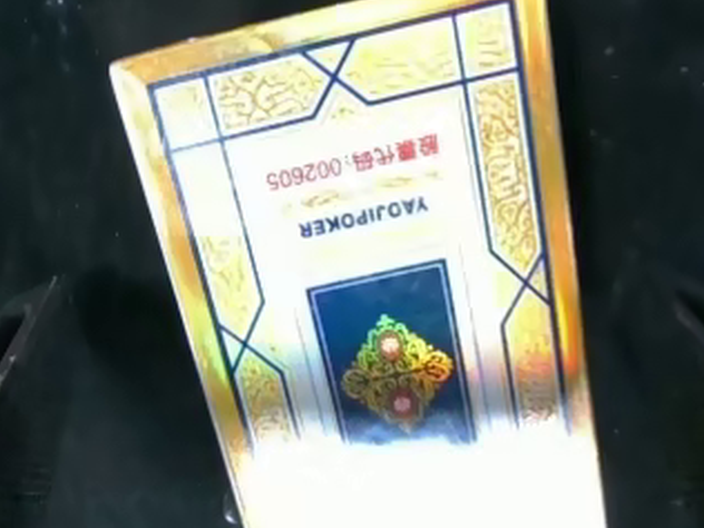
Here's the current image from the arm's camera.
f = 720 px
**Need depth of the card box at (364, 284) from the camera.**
Around 11.2 cm

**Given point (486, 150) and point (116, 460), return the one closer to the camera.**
Point (486, 150)

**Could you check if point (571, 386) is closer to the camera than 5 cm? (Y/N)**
N

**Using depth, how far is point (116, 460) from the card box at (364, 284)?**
Around 6.0 cm

